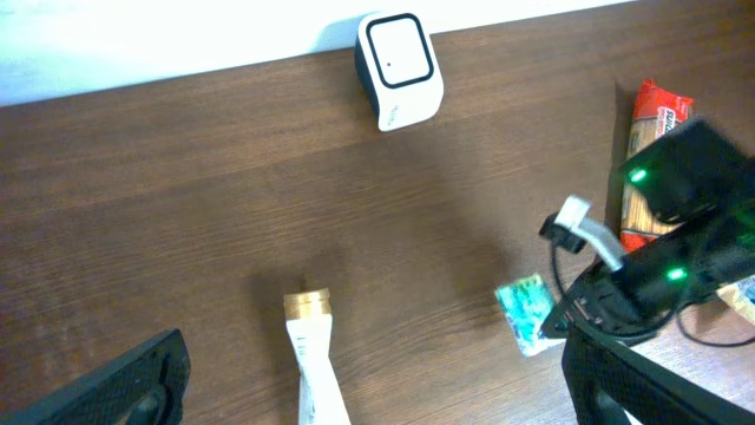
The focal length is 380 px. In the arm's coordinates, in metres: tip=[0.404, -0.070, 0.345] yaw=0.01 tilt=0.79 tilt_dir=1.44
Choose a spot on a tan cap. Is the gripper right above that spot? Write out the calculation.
Tan cap: pixel (308, 305)
Going straight down, the gripper lands at: (332, 344)
Error right in the picture ≈ -0.028 m
Error up in the picture ≈ 0.038 m
Picture right, in the arm's axes = (cos(yaw), sin(yaw)) = (cos(0.01), sin(0.01)) = (1.000, 0.010)
Picture up, in the arm's axes = (-sin(yaw), cos(yaw)) = (-0.010, 1.000)
Move = error right × picture right + error up × picture up = -0.028 × (1.000, 0.010) + 0.038 × (-0.010, 1.000) = (-0.028, 0.038) m
Goal = tip + move = (0.404, -0.070) + (-0.028, 0.038) = (0.376, -0.032) m
Distance to move = √((-0.028)² + 0.038²) = 0.047 m
Lined up (within 0.02 m)? 0.047 ≥ 0.02, so no
